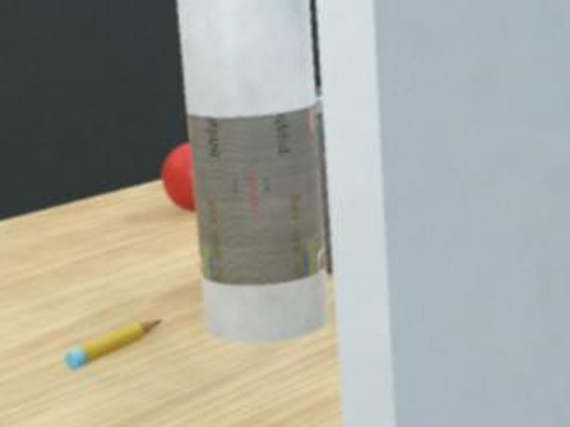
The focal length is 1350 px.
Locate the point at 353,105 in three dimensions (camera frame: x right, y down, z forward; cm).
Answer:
(1.9, -3.0, 37.0)

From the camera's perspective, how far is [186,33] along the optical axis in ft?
2.926

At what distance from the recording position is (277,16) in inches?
34.40

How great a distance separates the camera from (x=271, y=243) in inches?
35.53

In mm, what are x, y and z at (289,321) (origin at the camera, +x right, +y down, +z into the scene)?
(3, 74, 917)

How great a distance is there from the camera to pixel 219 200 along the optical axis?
902mm

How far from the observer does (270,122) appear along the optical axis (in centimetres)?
88.5

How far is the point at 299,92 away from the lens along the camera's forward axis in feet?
2.935

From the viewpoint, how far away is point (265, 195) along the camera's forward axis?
895mm

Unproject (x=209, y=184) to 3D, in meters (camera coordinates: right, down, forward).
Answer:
(-0.051, -0.019, 0.905)

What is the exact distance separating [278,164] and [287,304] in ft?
0.318

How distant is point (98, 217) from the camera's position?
4.352 ft

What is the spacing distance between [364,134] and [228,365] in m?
0.524

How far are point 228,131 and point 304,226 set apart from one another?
0.277ft

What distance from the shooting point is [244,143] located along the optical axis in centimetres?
88.7
